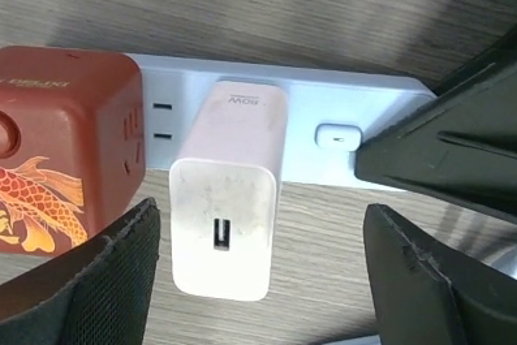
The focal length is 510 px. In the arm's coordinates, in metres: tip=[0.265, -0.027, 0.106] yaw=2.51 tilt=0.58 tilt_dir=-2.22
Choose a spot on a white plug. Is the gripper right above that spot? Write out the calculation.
White plug: pixel (225, 173)
Going straight down, the gripper lands at: (265, 212)
Gap right in the image ≈ -0.011 m
Gap up in the image ≈ 0.012 m
Image right, in the arm's axes = (cos(yaw), sin(yaw)) = (cos(2.51), sin(2.51)) = (-0.807, 0.590)
Image up, in the arm's axes = (-sin(yaw), cos(yaw)) = (-0.590, -0.807)
Move = gap right · image right + gap up · image up = -0.011 · (-0.807, 0.590) + 0.012 · (-0.590, -0.807) = (0.002, -0.016) m
Goal = tip + move = (0.265, -0.027) + (0.002, -0.016) = (0.267, -0.043) m
Length of the move = √(0.002² + (-0.016)²) = 0.016 m
Lined up (within 0.02 m)? 0.016 < 0.02, so yes
